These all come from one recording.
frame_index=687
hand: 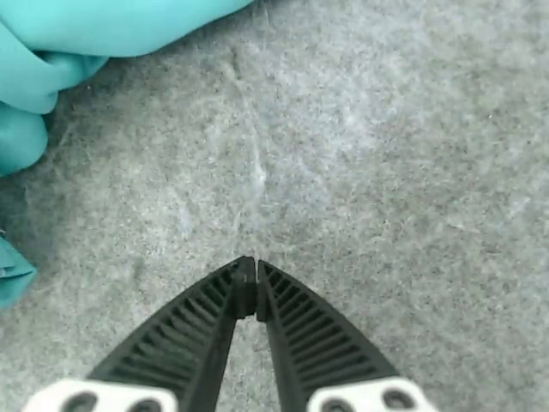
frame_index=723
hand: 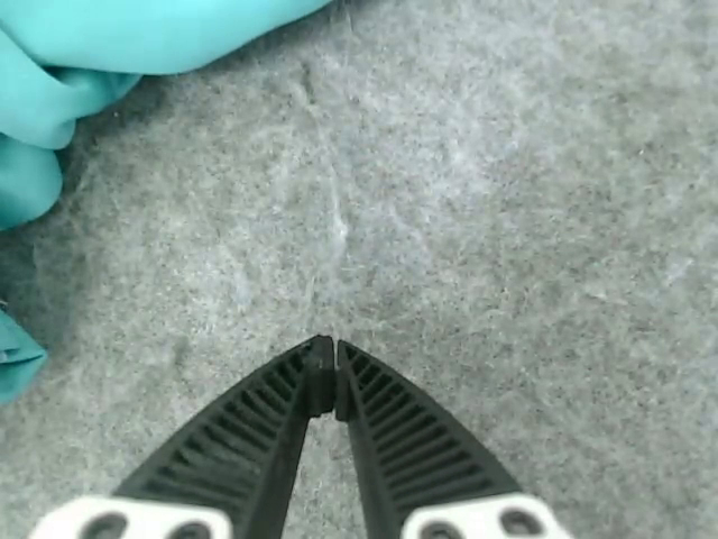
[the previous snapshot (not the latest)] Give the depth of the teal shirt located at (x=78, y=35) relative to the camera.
11.7 centimeters

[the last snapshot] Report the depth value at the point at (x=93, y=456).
13.7 centimeters

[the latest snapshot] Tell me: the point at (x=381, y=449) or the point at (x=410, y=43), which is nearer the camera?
the point at (x=381, y=449)

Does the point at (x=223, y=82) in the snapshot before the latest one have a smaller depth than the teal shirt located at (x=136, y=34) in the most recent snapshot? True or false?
false

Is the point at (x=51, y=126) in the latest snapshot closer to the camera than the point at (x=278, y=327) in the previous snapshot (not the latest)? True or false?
false

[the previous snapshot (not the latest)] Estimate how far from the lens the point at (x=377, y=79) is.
14.4 centimeters

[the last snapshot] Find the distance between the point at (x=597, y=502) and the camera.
13.2 centimeters

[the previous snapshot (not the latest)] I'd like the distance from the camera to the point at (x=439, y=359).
13.3 centimeters

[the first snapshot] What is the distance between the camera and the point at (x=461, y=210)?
13.8 centimeters

